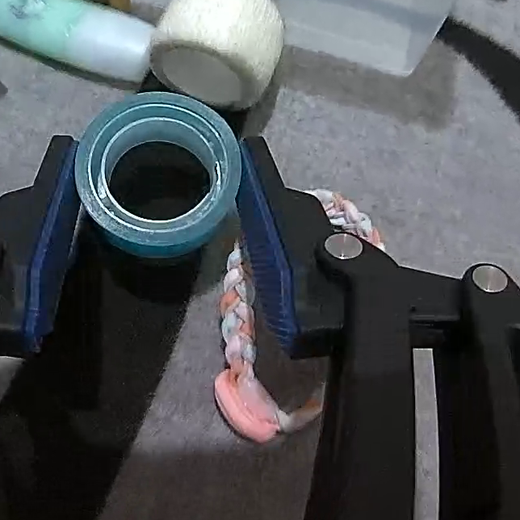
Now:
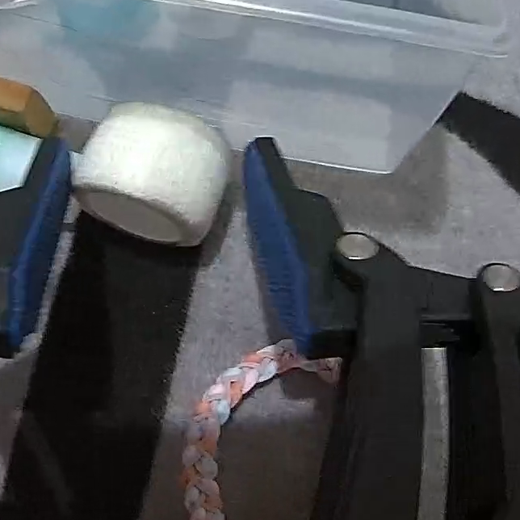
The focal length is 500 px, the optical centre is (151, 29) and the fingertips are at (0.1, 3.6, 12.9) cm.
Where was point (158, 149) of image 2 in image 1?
[232, 8]
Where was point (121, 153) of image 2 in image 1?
[200, 11]
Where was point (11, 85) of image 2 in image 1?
out of view
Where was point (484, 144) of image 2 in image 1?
[487, 68]
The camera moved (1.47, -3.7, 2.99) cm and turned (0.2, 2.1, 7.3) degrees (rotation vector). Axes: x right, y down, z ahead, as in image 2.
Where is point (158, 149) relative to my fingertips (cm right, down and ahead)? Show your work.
In image 1: (232, 8)
Lens distortion: small
Without the rotation = (232, 8) rotated by (-0.2, -2.1, -7.3) degrees = (210, 1)
Shift in y = 1 - 149 = -148 px
Pixels from centre = 1 - 29 = -28 px
Depth = (focal length * move down - pixels from centre * move ahead) / shift = (500 * (-3.7) - (-28) * 2.99) / (-148) = (-1850 - (-83.72)) / (-148) = -1766.28 / (-148) = 11.9 cm
Right of the camera = (x - centre x) * depth / focal length = (158 - 151) * 11.9 / 500 = 0.2 cm
Down from the camera = (y - centre y) * depth / focal length = (149 - 29) * 11.9 / 500 = 2.9 cm
Offset = (right, down, depth) - fingertips = (0.2, 2.9, 11.9) - (0.1, 3.6, 12.9) = (0.1, -0.7, -1.0) cm
Between the fingers? yes
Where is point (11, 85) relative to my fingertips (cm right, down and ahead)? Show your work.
In image 1: out of view, so can't triangulate
Depth ~ 14.5 cm
Right of the camera ~ -4.2 cm
Down from the camera ~ 1.7 cm
Offset = (right, down, depth) - fingertips = (-4.2, 1.7, 14.5) - (0.1, 3.6, 12.9) = (-4.3, -1.9, 1.6) cm
Between the fingers? no
